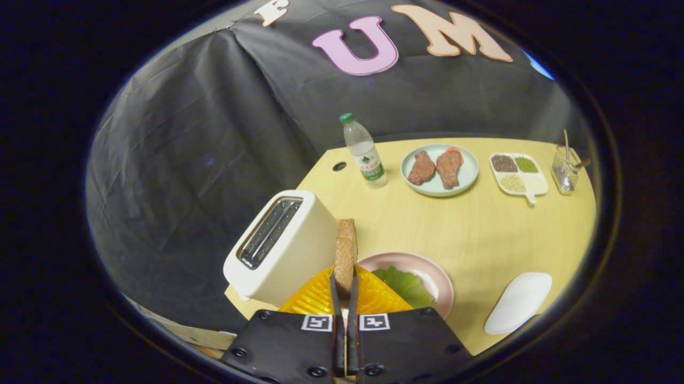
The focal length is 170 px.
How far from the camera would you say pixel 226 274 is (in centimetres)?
20.8

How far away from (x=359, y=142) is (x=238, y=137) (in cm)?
58.7

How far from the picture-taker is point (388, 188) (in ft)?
1.512

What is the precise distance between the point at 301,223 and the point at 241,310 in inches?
14.60

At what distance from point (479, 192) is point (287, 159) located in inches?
32.10

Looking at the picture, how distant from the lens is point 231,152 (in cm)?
61.2

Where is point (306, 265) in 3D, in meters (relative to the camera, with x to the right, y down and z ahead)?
(-0.065, 0.124, 0.259)

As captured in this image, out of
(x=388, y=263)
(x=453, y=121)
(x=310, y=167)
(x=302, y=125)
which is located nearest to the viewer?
(x=388, y=263)

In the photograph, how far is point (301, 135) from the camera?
2.707ft

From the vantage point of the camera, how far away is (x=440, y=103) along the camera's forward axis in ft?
1.462

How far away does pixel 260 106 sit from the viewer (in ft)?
2.118

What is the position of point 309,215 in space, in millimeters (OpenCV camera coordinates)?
(-57, 30, 261)

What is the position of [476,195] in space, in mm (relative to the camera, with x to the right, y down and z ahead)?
(297, -9, 319)

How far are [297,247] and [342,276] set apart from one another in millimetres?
145

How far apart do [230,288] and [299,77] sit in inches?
37.12

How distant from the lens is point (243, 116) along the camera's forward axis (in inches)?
24.17

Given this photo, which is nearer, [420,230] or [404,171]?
[420,230]

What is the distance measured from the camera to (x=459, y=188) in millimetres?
328

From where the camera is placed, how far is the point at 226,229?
0.619 m

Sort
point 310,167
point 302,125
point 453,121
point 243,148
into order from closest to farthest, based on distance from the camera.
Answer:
point 453,121 < point 243,148 < point 302,125 < point 310,167

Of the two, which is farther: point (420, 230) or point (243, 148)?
point (243, 148)

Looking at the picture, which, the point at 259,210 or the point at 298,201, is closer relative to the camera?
the point at 298,201

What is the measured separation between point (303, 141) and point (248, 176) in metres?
0.353
